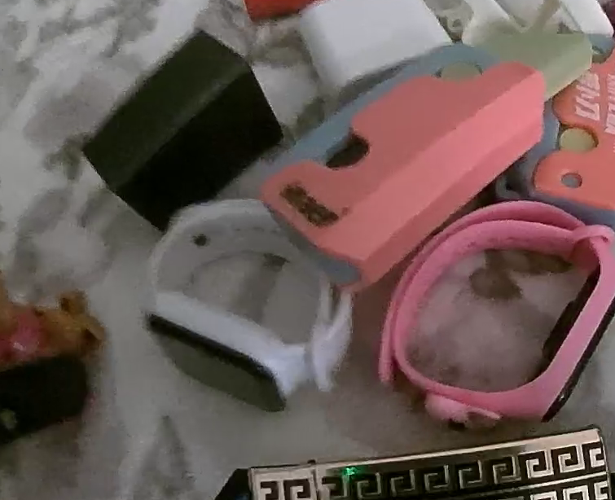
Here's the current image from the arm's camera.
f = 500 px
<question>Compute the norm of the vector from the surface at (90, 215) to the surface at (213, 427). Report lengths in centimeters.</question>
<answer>9.0</answer>
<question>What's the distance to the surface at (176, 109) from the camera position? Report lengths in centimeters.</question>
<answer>12.0</answer>
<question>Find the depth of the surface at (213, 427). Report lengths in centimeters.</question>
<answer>12.0</answer>
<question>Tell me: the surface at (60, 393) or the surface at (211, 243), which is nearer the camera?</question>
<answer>surface at (60, 393)</answer>
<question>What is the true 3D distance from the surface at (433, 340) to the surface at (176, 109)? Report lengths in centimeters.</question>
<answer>8.5</answer>
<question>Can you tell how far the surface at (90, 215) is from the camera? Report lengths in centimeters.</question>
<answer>16.5</answer>
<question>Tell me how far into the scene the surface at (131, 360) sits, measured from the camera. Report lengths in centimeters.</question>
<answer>13.5</answer>
